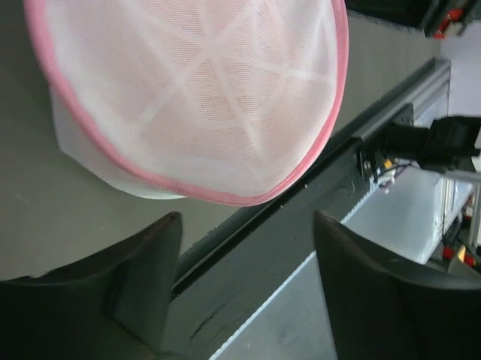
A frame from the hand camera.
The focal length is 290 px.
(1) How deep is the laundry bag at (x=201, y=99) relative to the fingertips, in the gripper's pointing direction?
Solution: The along-axis distance from the fingertips to the laundry bag works out to 40 mm.
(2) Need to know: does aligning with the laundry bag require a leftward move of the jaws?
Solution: yes
